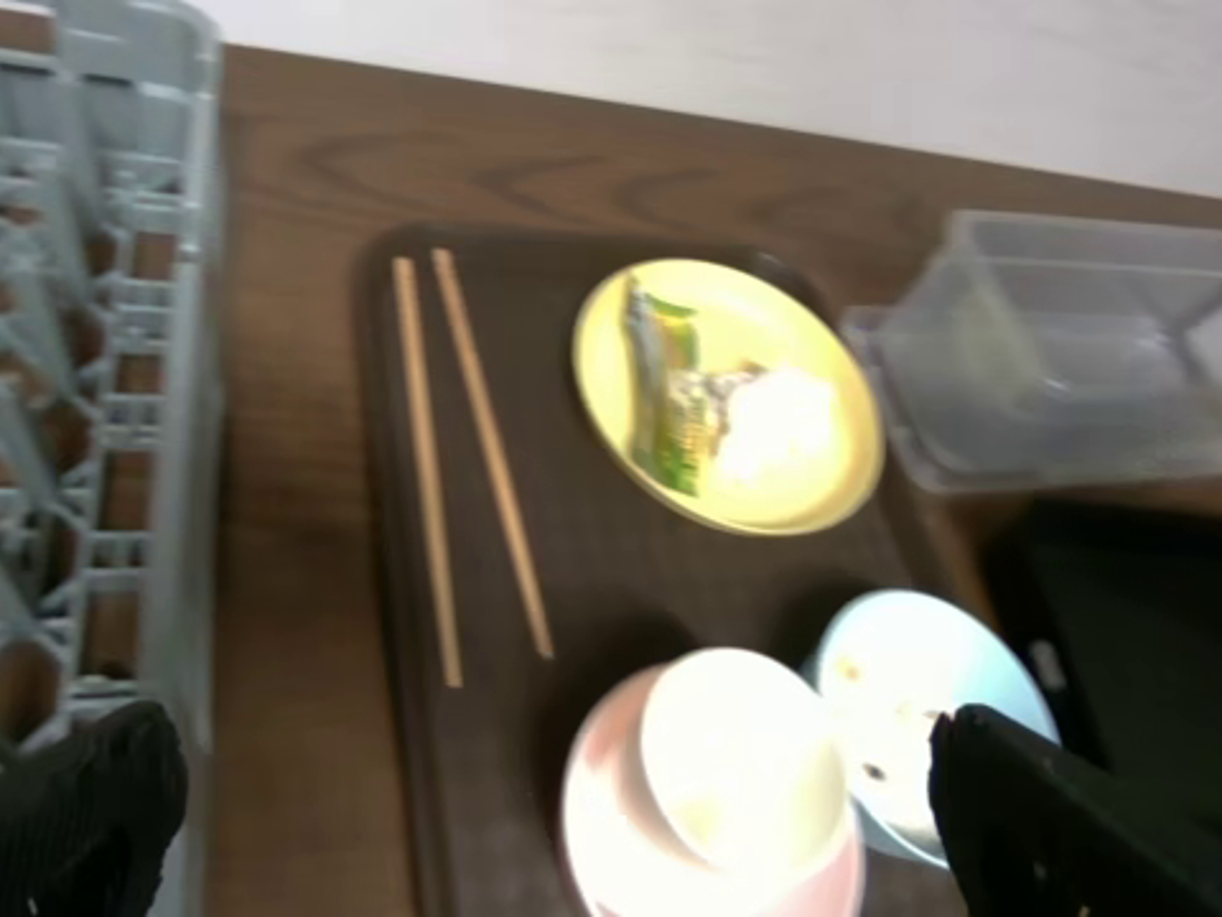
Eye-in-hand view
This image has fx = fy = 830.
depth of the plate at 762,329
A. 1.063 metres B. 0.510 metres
B. 0.510 metres
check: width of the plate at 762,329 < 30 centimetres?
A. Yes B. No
A. Yes
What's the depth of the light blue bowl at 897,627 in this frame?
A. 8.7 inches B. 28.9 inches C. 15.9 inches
C. 15.9 inches
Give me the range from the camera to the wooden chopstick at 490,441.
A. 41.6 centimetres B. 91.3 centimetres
A. 41.6 centimetres
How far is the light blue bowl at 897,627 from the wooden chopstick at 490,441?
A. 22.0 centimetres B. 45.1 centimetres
A. 22.0 centimetres
